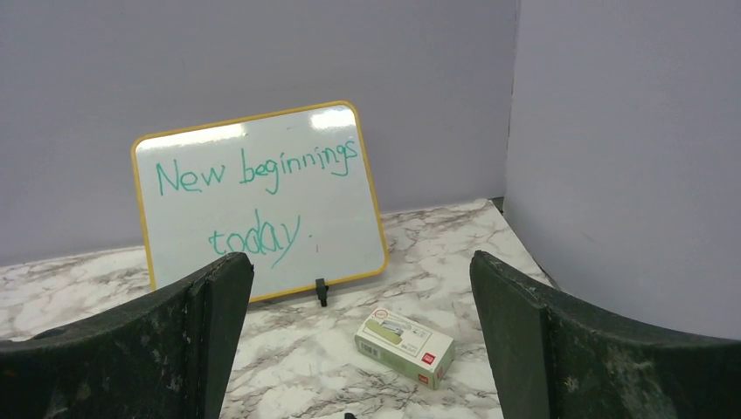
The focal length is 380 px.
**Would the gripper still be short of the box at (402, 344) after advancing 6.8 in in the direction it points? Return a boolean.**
False

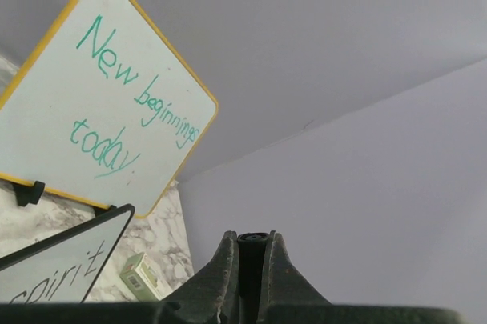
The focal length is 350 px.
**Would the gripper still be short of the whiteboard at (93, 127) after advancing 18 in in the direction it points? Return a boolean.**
False

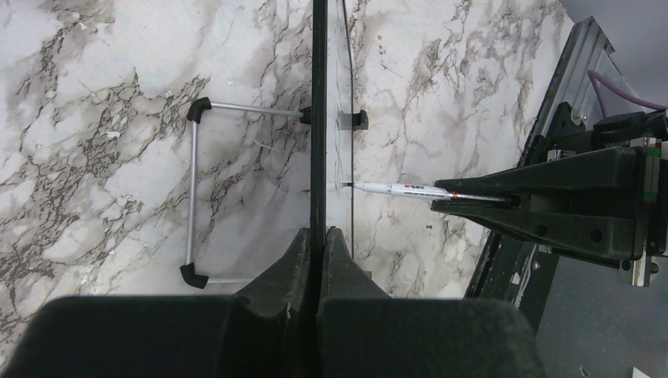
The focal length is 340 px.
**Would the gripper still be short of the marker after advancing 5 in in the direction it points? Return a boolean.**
False

